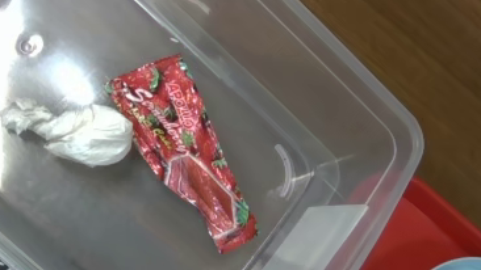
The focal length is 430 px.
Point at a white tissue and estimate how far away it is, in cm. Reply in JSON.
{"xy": [86, 134], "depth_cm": 24.5}
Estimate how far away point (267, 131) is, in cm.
31.6
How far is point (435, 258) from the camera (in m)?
0.34
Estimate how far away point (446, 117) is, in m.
0.38
